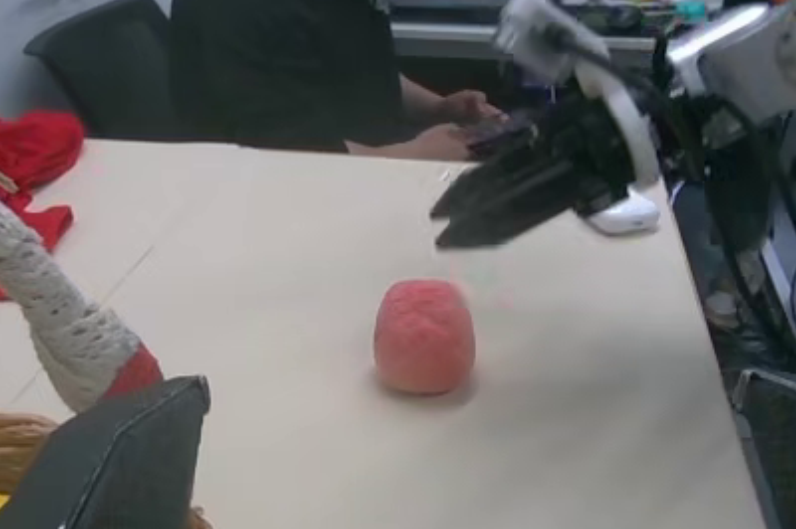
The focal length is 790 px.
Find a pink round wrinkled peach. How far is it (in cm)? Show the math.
Location: (422, 339)
Edges: (424, 281), (424, 394)
Apparent size = 394 − 281 = 113 px
True size ≈ 6.2 cm
Distance from the camera = focal length × true size ÷ apparent size = 790 × 6.2 ÷ 113 = 43.3 cm
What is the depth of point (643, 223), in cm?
60.8
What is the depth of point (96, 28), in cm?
99.4
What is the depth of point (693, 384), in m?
0.438
